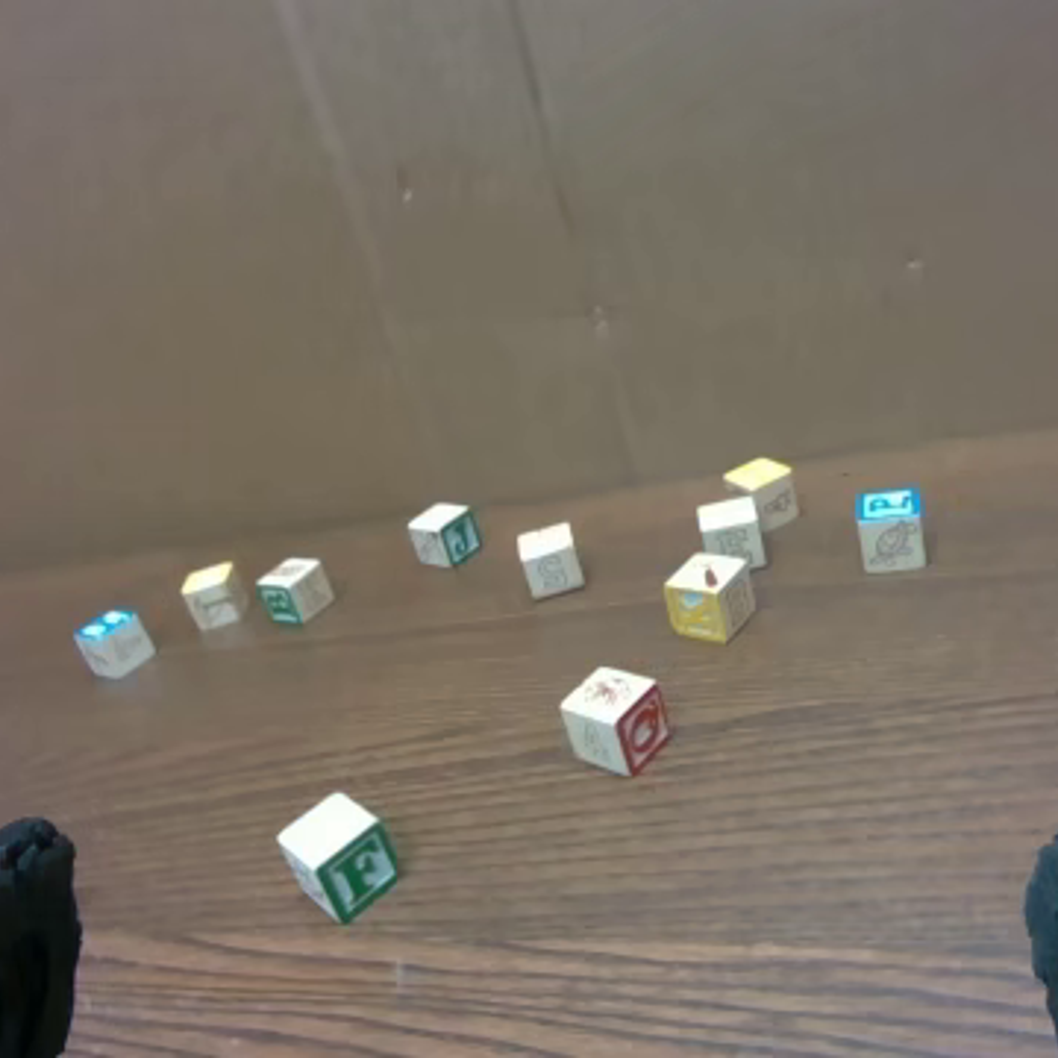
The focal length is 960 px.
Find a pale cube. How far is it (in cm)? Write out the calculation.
Location: (339, 850)
Opposite edges: (308, 813), (376, 898)
Span in the image = √((376 - 308)² + (898 - 813)²) = 109 px
True span ≈ 4.1 cm
Distance = focal length × true span / span in the image = 960 × 4.1 / 109 = 36.1 cm
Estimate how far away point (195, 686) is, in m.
0.554
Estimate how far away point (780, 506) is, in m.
0.535
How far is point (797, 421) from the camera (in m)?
0.602
